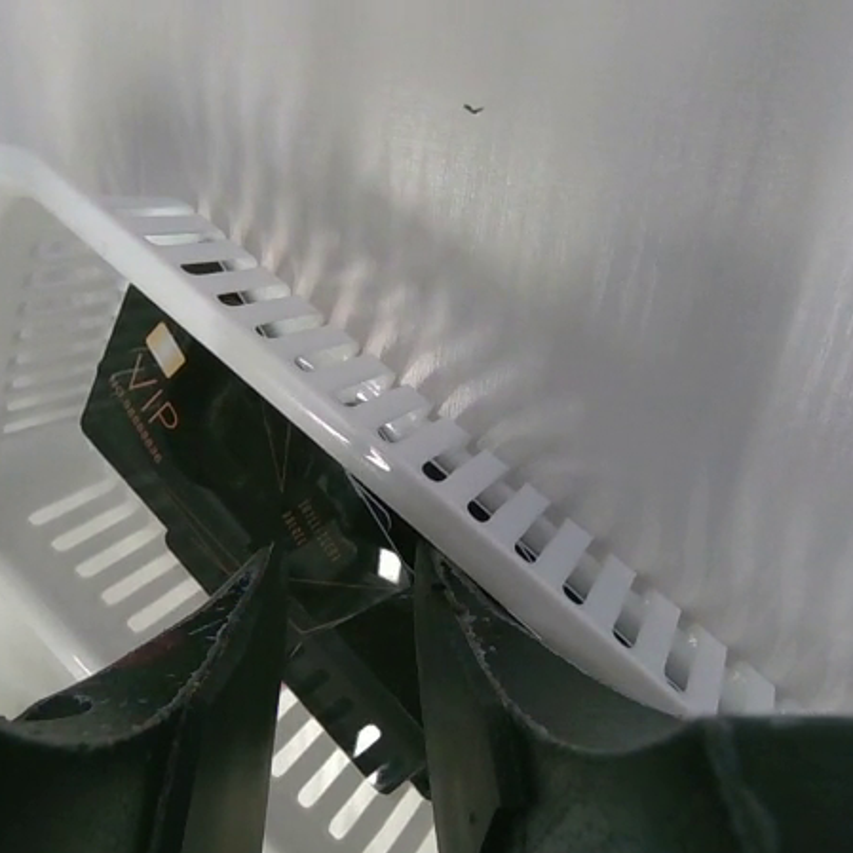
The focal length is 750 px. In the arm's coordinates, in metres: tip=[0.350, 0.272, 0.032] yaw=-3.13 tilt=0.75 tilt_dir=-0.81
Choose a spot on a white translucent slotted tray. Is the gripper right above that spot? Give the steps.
White translucent slotted tray: at (38, 261)
Spot straight below the gripper: (381, 541)
Offset right in the picture ≈ -0.073 m
Offset up in the picture ≈ 0.056 m
Picture right, in the arm's axes = (cos(yaw), sin(yaw)) = (cos(-3.13), sin(-3.13)) = (-1.000, -0.012)
Picture up, in the arm's axes = (-sin(yaw), cos(yaw)) = (0.012, -1.000)
Move = offset right * picture right + offset up * picture up = -0.073 * (-1.000, -0.012) + 0.056 * (0.012, -1.000) = (0.074, -0.055) m
Target = tip + move = (0.350, 0.272) + (0.074, -0.055) = (0.424, 0.217) m
Length of the move = sqrt(0.074^2 + (-0.055)^2) = 0.092 m
Lined up (within 0.02 m)? 0.092 >= 0.02, so no
